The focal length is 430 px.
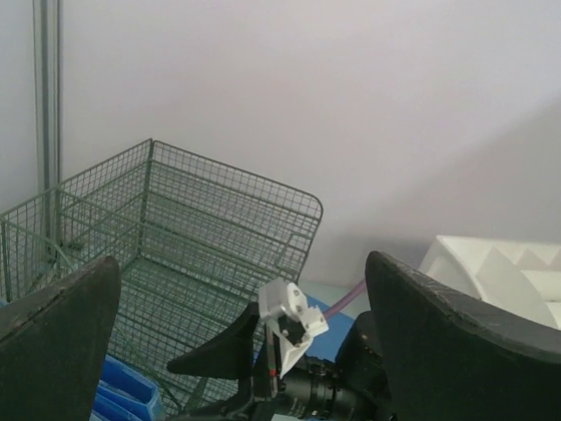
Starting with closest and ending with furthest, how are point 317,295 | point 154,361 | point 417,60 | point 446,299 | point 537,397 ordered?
point 537,397 < point 446,299 < point 154,361 < point 417,60 < point 317,295

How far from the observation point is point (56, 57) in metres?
0.630

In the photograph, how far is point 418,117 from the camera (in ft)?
2.389

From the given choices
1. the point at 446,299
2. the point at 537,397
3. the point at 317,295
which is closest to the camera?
the point at 537,397

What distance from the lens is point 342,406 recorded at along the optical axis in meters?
0.402

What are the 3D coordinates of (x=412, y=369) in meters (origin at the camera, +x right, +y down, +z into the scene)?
(0.033, 0.040, 0.111)

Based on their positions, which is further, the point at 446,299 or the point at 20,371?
the point at 446,299

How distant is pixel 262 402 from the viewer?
35.8cm

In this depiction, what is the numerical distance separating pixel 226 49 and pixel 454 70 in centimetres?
35.5

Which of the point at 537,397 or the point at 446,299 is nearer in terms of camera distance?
the point at 537,397

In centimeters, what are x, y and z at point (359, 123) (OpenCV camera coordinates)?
(12.9, -14.4, 72.8)

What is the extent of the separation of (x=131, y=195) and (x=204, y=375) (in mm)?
394

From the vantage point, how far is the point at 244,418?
1.193 feet

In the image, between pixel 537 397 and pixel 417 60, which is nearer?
pixel 537 397

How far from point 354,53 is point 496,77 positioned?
0.229 metres

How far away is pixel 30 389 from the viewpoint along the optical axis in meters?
0.084

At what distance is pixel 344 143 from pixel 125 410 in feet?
1.742

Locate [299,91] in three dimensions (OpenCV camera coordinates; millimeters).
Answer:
(28, -190, 695)

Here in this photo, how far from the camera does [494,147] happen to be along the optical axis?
0.763 metres

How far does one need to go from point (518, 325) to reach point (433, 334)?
0.018 m

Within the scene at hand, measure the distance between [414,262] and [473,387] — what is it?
2.726ft

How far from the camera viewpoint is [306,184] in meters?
0.781

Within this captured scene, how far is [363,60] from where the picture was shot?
2.218 ft
